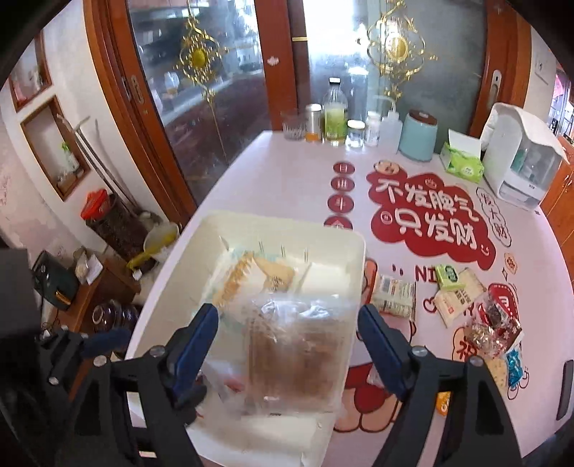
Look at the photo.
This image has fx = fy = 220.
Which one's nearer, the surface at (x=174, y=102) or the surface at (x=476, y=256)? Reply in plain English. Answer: Looks like the surface at (x=476, y=256).
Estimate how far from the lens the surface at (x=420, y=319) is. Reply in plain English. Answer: Roughly 0.280 m from the viewpoint.
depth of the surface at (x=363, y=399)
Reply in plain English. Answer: Looks like 0.225 m.
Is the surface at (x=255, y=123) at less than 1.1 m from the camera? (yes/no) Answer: yes
